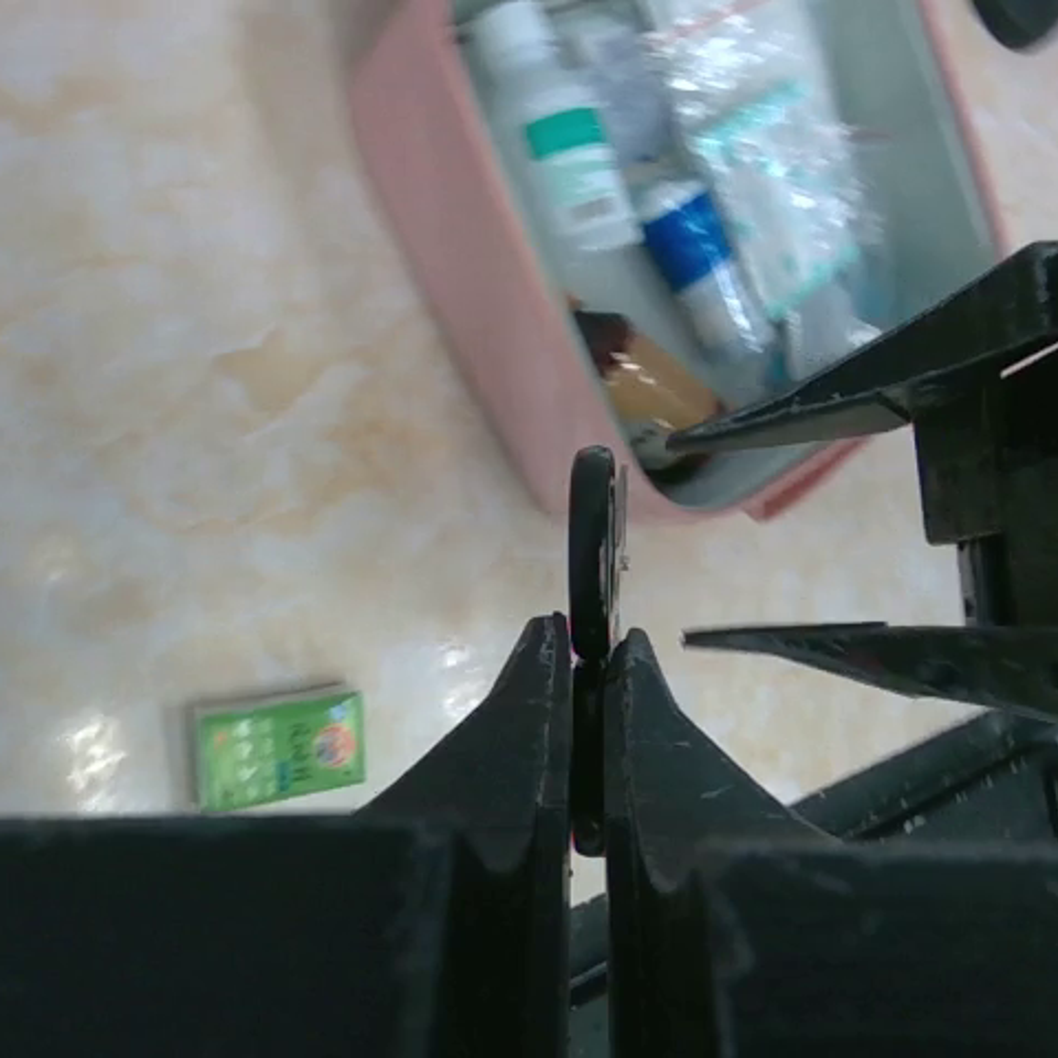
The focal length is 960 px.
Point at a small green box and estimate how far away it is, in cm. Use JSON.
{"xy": [278, 746], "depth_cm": 33.2}
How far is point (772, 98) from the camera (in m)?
0.418
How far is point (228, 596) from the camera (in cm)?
34.2
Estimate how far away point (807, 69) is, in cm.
44.5
